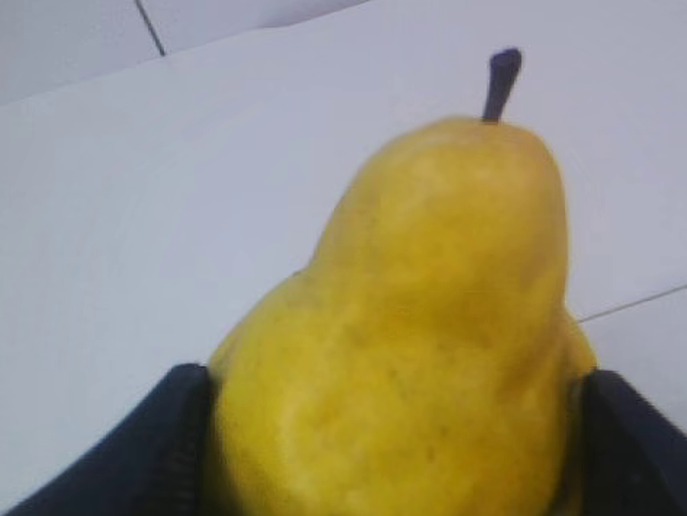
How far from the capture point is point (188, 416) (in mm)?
103

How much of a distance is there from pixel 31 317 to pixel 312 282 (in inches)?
20.84

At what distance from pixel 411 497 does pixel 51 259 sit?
0.595 meters

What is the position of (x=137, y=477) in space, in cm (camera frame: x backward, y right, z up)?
(-8.7, -2.4, -2.6)

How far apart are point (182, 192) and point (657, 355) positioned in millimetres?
426

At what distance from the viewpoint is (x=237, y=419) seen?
0.104 metres

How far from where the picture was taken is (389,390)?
0.098 m

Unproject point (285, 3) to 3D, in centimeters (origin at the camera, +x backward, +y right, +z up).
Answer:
(-86.9, -7.1, 31.1)

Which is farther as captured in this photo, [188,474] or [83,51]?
[83,51]

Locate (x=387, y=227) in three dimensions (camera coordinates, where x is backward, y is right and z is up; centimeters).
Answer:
(-9.9, 0.6, 0.4)

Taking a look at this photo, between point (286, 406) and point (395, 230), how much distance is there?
0.028 m

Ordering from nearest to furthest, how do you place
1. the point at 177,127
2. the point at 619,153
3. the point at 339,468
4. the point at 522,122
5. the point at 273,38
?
the point at 339,468, the point at 619,153, the point at 522,122, the point at 177,127, the point at 273,38

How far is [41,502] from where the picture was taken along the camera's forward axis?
8.2 centimetres

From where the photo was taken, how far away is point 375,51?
2.500 feet

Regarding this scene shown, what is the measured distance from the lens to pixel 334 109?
2.278ft

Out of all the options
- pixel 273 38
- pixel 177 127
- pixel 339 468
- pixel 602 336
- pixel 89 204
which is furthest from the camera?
pixel 273 38

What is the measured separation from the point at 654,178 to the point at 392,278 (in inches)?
18.56

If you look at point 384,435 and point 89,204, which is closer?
point 384,435

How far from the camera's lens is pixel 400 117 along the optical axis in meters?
0.657

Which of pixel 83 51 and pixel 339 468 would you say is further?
pixel 83 51

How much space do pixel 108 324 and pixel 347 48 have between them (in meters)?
0.408

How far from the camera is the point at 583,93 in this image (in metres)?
0.609

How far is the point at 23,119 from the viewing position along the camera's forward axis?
85.1cm
